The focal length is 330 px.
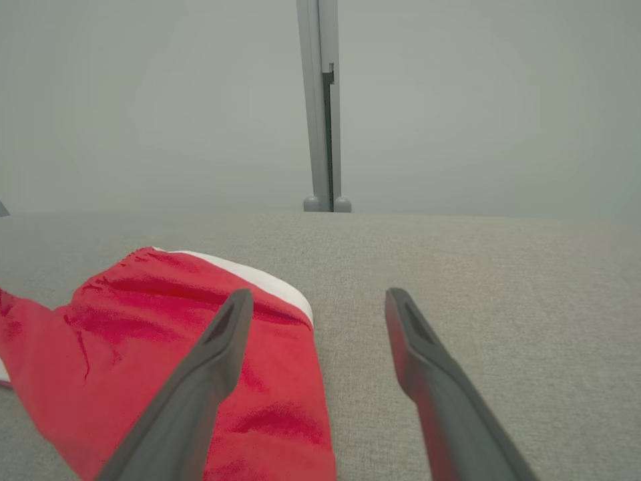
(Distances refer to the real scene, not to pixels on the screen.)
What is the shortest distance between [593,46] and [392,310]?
692 mm

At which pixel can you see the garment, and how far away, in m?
[152, 355], 0.195 m

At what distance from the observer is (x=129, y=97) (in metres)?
0.72

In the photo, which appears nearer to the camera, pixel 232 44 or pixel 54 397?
pixel 54 397

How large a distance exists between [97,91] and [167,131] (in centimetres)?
17.0

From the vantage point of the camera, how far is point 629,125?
0.59m

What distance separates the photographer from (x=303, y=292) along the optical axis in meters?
0.29

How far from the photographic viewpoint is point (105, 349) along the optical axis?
19.9 cm

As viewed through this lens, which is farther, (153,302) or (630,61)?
(630,61)

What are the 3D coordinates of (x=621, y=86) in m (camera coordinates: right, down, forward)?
(0.503, -0.257, 0.562)

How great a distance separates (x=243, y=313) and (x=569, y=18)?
0.70 metres

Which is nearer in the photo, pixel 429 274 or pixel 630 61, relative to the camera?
pixel 429 274

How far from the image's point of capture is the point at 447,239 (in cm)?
37.0

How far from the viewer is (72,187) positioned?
2.883 feet

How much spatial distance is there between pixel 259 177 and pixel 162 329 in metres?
0.59

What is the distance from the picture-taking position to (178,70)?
2.220 feet

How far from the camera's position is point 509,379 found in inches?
8.44

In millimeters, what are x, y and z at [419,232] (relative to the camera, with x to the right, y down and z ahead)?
(114, -8, 388)
